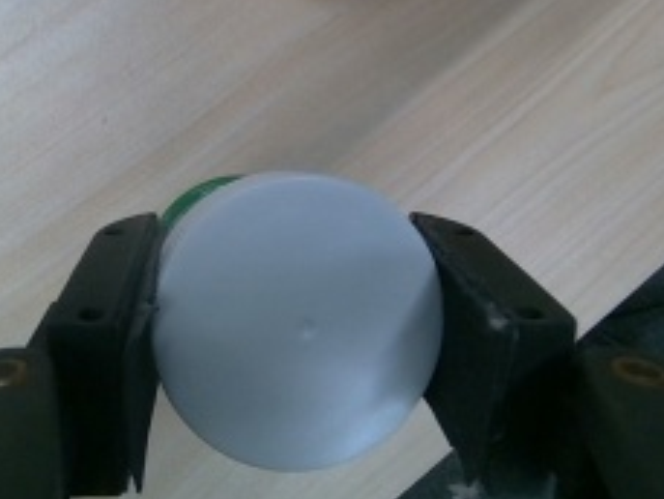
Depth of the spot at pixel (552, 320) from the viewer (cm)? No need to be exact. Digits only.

8

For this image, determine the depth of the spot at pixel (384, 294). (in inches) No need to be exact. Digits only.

3

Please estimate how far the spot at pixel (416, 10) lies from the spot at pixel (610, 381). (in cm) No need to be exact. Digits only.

16

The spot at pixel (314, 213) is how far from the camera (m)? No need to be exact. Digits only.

0.09

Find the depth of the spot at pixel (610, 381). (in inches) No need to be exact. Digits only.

3

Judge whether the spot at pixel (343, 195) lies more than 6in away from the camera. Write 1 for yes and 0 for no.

0

